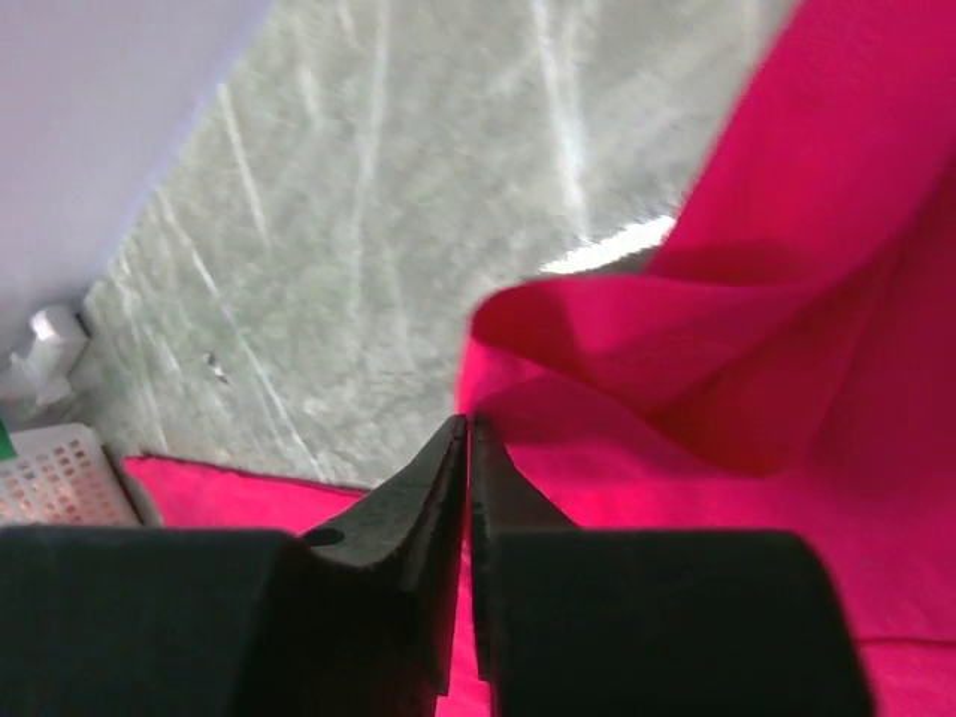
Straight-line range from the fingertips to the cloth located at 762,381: 69 mm.
